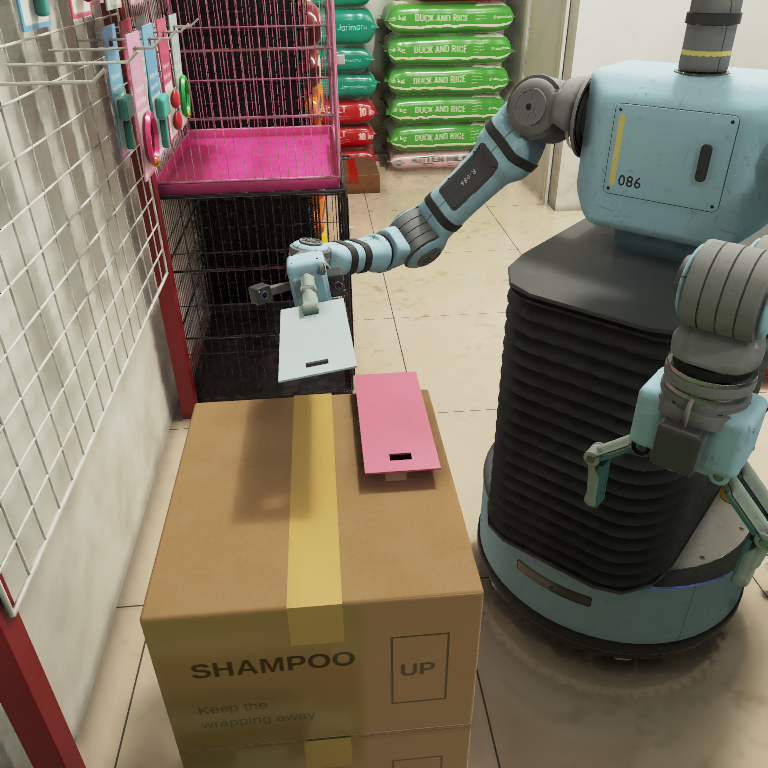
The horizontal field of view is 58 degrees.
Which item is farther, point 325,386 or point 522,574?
point 325,386

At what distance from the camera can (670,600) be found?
1102 millimetres

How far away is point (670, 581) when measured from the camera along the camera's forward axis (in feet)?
3.54

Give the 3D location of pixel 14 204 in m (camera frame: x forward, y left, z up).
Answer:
(1.007, 0.542, 0.263)

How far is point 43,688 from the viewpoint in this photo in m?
0.85

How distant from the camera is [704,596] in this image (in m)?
1.11

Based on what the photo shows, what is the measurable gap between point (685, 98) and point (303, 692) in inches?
32.72

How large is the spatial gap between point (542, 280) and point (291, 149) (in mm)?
1286

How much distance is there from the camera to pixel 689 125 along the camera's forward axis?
873 millimetres

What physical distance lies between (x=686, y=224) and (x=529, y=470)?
1.351 feet

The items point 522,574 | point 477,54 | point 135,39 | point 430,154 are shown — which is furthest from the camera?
point 430,154

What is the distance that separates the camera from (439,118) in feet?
12.80

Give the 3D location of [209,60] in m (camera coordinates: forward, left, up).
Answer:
(2.065, 0.525, 0.973)

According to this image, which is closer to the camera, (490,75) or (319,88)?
(319,88)

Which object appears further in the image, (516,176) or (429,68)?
(429,68)

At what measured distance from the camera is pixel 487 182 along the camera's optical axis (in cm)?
109.4

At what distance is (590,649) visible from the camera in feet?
3.94

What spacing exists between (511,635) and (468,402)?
0.79m

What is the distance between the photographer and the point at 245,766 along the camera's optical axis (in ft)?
2.34

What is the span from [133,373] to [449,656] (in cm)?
114.0

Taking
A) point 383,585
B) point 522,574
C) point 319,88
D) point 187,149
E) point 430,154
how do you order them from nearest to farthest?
point 383,585, point 522,574, point 187,149, point 319,88, point 430,154

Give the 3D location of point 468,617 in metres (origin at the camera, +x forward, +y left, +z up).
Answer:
(0.621, -0.076, -0.211)

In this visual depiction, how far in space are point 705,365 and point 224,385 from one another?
1.70 m
